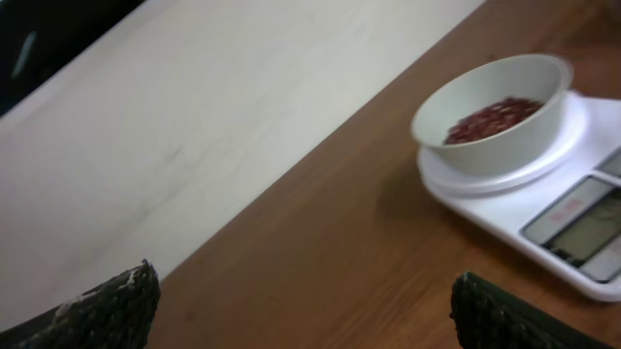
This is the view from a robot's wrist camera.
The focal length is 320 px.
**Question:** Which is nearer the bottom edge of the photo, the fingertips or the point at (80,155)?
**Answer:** the fingertips

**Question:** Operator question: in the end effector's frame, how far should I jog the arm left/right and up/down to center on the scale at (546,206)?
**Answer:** 17.5 cm right; 5.0 cm down

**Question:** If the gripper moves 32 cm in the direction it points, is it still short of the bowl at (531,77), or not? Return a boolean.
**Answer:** false

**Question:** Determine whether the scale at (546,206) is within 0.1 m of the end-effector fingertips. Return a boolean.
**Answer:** false

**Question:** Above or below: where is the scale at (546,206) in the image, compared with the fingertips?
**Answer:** above

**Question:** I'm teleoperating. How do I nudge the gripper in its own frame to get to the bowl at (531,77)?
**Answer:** 19.5 cm right; 2.9 cm up; 21.6 cm forward

